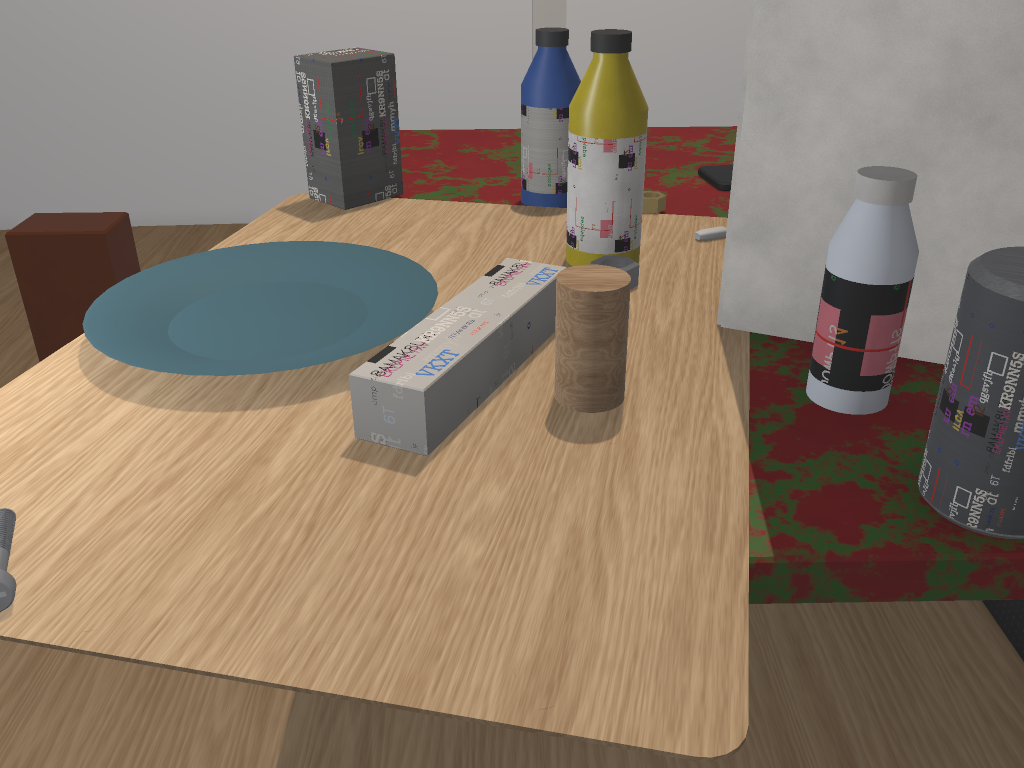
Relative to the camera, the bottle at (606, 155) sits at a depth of 68.8 cm.
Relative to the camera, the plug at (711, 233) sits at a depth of 79.2 cm.
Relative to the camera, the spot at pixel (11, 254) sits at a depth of 173.2 cm.
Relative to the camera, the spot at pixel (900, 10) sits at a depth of 51.1 cm.
